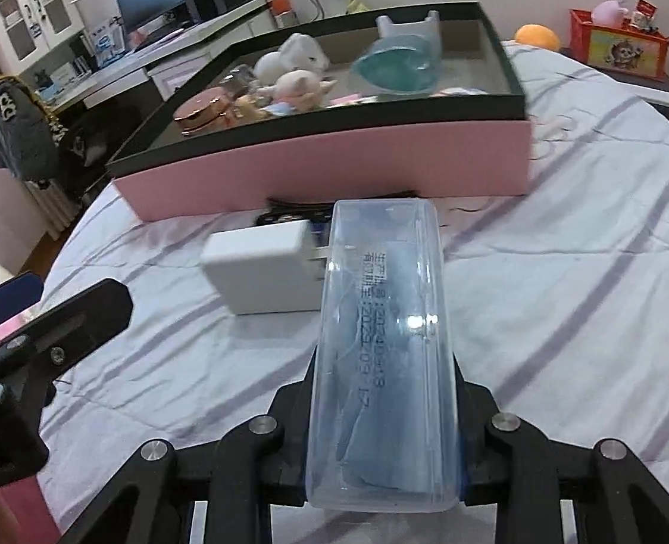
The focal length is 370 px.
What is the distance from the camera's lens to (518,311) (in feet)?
0.447

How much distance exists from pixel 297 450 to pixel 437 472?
1.22 inches

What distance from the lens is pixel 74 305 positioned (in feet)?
0.304

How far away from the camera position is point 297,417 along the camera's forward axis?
8.4 cm

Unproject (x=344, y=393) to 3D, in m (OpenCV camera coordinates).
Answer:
(0.002, 0.029, 0.085)

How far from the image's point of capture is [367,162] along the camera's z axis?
0.184m

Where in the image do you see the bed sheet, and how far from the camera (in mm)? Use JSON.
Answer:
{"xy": [596, 285], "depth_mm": 130}

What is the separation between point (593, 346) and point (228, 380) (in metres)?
0.155

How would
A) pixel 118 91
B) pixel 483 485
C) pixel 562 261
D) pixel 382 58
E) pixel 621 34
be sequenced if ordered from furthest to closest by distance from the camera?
pixel 118 91 → pixel 621 34 → pixel 382 58 → pixel 562 261 → pixel 483 485

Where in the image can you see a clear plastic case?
(385, 357)

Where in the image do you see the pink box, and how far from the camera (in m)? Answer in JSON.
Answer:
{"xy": [328, 166], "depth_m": 0.192}

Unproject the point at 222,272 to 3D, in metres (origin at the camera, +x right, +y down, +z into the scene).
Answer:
(-0.050, 0.000, 0.159)

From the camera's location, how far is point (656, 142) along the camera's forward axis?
0.168 m

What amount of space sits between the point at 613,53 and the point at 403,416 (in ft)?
4.196

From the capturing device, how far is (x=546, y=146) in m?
0.192

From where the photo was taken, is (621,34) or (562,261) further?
(621,34)

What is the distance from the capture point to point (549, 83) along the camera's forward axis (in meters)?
0.238

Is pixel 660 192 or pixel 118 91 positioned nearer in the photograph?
pixel 660 192

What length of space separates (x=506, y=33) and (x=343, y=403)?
1.434 meters

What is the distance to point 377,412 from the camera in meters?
0.080
